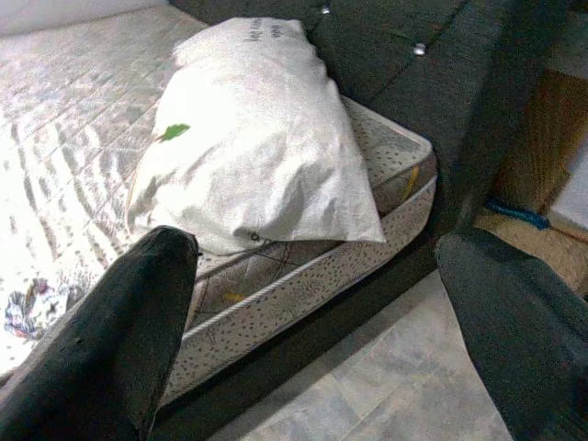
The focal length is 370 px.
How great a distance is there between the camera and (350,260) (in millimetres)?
661

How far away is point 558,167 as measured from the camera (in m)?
0.923

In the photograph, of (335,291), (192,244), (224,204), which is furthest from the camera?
(335,291)

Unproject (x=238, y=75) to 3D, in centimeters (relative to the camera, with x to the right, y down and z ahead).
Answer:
(-8.6, -22.3, 58.8)

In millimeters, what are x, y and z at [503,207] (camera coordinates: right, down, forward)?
(568, -27, 1002)

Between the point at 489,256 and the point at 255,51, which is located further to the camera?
the point at 255,51

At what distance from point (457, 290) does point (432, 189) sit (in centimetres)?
67.0

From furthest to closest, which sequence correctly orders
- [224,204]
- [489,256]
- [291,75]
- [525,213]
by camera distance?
[525,213] → [291,75] → [224,204] → [489,256]

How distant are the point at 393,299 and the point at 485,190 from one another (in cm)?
33.6

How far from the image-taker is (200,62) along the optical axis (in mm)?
655

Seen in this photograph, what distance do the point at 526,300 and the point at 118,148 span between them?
80.6 cm

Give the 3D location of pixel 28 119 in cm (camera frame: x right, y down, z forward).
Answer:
(-60.7, -22.4, 85.7)

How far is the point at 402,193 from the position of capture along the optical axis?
2.220 feet

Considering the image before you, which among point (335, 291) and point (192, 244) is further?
point (335, 291)

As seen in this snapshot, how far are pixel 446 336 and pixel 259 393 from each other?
1.455 feet

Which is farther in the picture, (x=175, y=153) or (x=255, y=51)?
(x=255, y=51)

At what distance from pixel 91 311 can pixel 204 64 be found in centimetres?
65.3

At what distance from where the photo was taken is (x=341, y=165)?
0.505m

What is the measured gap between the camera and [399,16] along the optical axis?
2.188 ft

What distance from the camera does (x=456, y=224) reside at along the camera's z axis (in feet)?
2.868

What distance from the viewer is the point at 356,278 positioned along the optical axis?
739 mm

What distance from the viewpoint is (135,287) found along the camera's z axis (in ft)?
0.224

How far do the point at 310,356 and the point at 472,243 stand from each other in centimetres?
79.5
